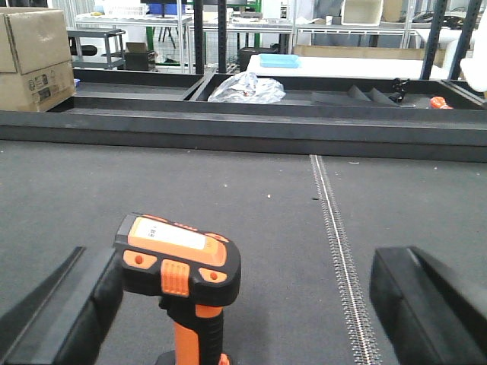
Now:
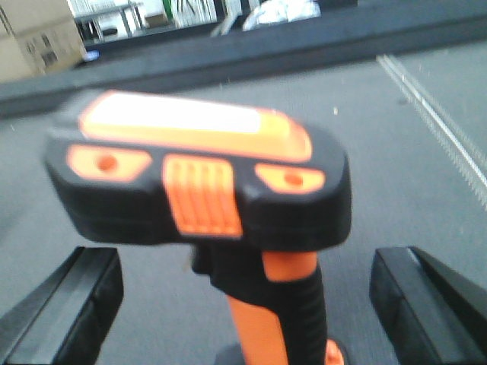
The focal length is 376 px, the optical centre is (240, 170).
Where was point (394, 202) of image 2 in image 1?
[288, 274]
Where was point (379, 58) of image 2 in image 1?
[311, 157]
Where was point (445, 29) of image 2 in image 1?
[360, 146]
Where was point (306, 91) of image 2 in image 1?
[252, 173]
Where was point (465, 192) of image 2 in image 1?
[331, 275]
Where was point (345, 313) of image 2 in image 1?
[239, 341]
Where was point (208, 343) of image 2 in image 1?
[152, 349]
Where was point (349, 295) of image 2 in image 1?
[244, 331]
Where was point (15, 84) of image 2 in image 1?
[12, 114]
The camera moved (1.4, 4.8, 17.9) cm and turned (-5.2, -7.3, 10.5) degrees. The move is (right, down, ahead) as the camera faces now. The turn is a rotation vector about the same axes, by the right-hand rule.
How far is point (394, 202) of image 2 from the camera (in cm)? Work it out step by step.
Same point in image 1: (288, 274)
Lens distortion: small
Without the rotation = (288, 274) rotated by (5.2, 7.3, -10.5) degrees = (351, 226)
Parallax in x = 351 − 394 = -43 px
Pixels from centre = 351 − 240 = 111 px
Depth = (focal length × move right − pixels from centre × move ahead) ÷ parallax = (376 × 1.4 − 111 × 17.9) ÷ (-43) = (526.4 − 1986.9) ÷ (-43) = -1460.5 ÷ (-43) = 34.0 cm
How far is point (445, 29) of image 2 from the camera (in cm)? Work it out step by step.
Same point in image 1: (360, 146)
Lens distortion: small
Without the rotation = (360, 146) rotated by (5.2, 7.3, -10.5) degrees = (407, 82)
Parallax in y = 82 − 29 = 53 px
Pixels from centre = 82 − 170 = -88 px
Depth = (focal length × move down − pixels from centre × move ahead) ÷ parallax = (376 × 4.8 − (-88) × 17.9) ÷ 53 = (1804.8 − (-1575.2)) ÷ 53 = 3380 ÷ 53 = 63.8 cm
